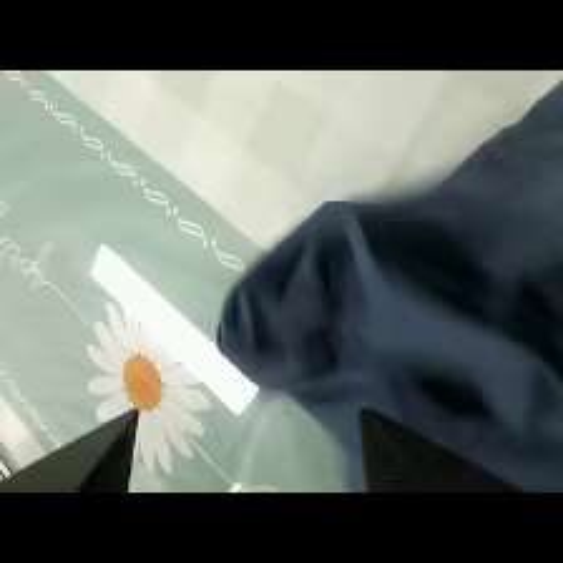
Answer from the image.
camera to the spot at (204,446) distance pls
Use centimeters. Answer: 38 cm
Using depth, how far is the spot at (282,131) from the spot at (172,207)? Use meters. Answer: 0.10 m
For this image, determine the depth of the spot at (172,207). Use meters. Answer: 0.37 m
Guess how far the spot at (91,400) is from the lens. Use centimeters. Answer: 46 cm
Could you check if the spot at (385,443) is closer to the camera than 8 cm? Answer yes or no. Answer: no
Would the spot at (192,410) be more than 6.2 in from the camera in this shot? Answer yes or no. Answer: yes
